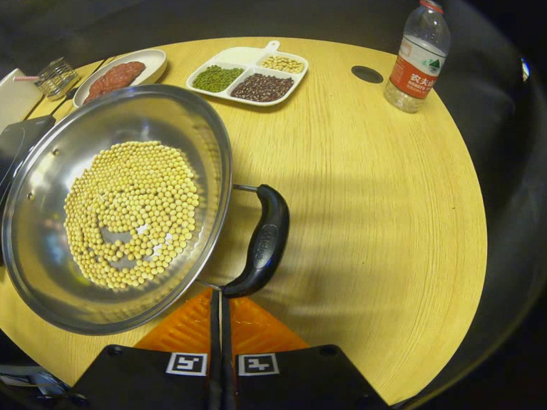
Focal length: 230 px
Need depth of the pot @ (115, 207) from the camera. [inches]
It's 7.5 in away.
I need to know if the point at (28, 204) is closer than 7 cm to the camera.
no
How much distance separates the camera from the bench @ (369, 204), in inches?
Its depth is about 8.1 in.
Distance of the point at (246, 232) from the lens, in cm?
The depth is 19.5 cm.
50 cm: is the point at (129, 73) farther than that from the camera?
no
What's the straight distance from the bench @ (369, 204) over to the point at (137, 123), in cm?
Looks like 26.4 cm.
